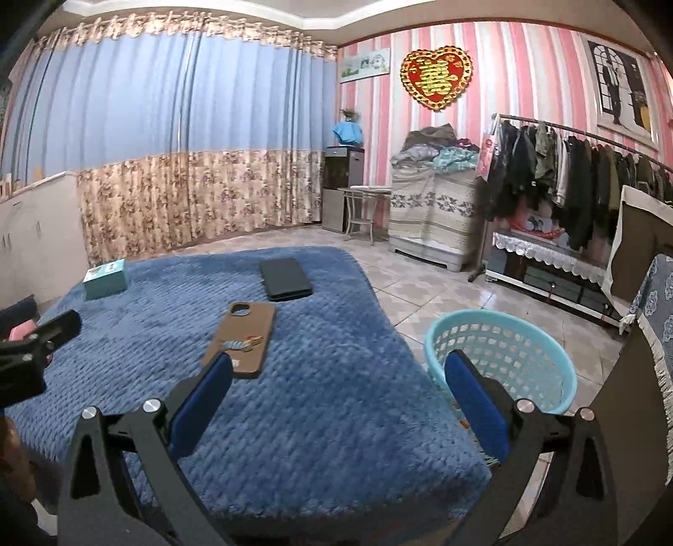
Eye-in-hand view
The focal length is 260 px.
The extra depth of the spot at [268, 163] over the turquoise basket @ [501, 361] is 2.20 meters.
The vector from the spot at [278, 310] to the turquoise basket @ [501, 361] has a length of 0.41 meters.
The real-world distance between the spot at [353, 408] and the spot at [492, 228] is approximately 2.16 meters.
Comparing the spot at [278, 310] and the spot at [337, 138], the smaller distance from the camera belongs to the spot at [278, 310].
